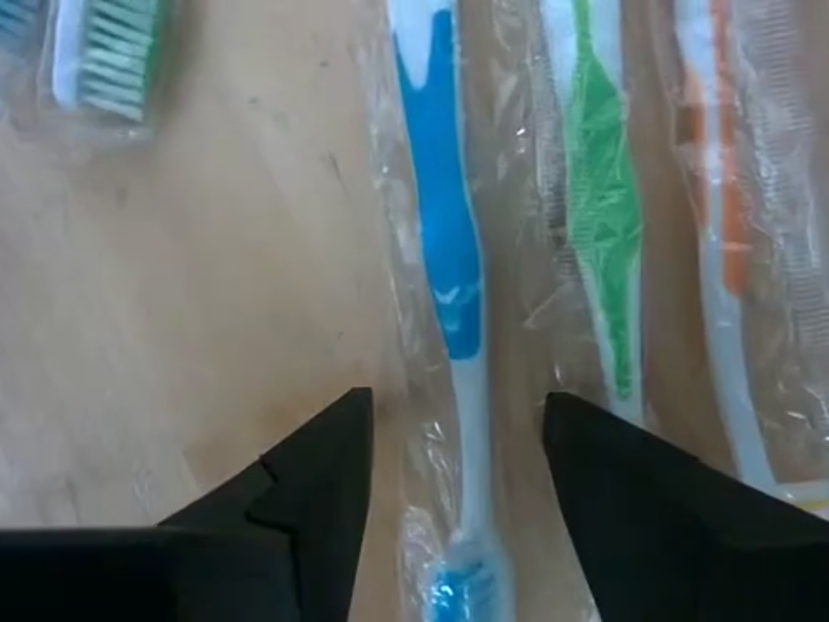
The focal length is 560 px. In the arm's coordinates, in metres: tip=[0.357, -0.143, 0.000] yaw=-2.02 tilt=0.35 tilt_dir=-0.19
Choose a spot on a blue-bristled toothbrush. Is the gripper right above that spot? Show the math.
Blue-bristled toothbrush: at (468, 596)
Going straight down, the gripper lands at: (462, 414)
Offset right in the image ≈ 0.001 m
Offset up in the image ≈ -0.033 m
Image right, in the arm's axes = (cos(yaw), sin(yaw)) = (cos(-2.02), sin(-2.02)) = (-0.434, -0.901)
Image up, in the arm's axes = (-sin(yaw), cos(yaw)) = (0.901, -0.434)
Move = offset right · image right + offset up · image up = 0.001 · (-0.434, -0.901) + (-0.033) · (0.901, -0.434) = (-0.030, 0.013) m
Goal = tip + move = (0.357, -0.143) + (-0.030, 0.013) = (0.327, -0.130) m
Length of the move = √((-0.030)² + 0.013²) = 0.033 m
Lined up (within 0.02 m)? 0.033 ≥ 0.02, so no
